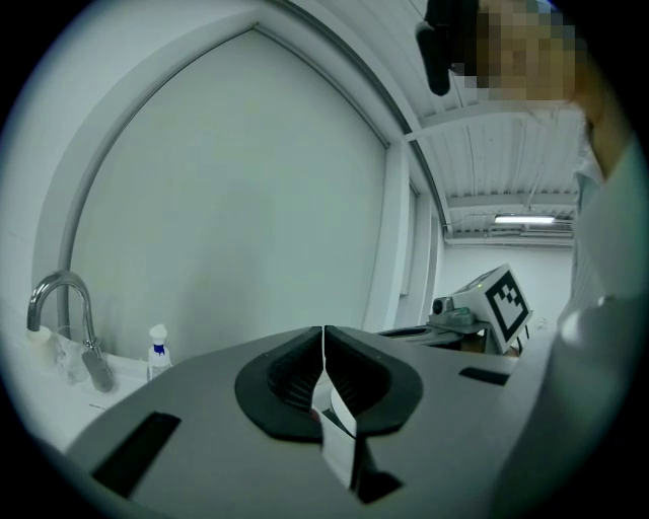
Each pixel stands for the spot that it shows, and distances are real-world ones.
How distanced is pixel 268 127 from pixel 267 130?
1.9 cm

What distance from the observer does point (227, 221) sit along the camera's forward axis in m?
0.46

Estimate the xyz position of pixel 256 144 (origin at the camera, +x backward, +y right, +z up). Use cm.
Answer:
(-49.8, -26.5, 44.9)

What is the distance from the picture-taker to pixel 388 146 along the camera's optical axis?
48.73 inches

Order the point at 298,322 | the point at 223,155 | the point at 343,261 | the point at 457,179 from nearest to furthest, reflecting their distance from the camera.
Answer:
1. the point at 223,155
2. the point at 298,322
3. the point at 343,261
4. the point at 457,179

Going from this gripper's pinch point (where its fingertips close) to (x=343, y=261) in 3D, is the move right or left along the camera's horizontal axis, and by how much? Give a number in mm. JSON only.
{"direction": "right", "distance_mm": 107}

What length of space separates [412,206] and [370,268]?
1304 millimetres

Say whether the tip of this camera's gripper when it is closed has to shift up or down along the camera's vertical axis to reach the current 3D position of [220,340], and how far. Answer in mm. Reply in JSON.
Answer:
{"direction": "down", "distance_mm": 239}

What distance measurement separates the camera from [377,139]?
116.3cm

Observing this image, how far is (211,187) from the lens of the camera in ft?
1.36

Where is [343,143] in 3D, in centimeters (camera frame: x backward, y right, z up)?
(-84.1, 13.0, 72.8)

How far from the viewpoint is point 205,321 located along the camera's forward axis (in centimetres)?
41.1

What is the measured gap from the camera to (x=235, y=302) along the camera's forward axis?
0.48m

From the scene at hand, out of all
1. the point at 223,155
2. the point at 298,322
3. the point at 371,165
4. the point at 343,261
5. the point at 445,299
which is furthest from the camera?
the point at 371,165

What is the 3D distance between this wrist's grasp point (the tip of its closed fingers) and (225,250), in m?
0.49

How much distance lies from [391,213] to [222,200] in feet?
3.65

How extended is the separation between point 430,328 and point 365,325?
1.01 m

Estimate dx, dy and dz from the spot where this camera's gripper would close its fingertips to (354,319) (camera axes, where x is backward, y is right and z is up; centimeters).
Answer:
(-84.3, 19.9, -36.0)

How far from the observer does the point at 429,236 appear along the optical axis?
1.69 meters

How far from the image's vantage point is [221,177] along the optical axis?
1.417 feet

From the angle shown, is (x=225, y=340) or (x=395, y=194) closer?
(x=225, y=340)

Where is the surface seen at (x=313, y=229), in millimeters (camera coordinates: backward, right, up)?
(-710, -43, 130)

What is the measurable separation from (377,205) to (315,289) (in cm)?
82.3

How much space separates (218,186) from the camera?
0.43 m

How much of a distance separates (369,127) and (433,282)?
2.30 meters

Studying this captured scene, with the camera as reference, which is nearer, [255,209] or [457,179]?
[255,209]

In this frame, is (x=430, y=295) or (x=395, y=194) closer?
(x=395, y=194)
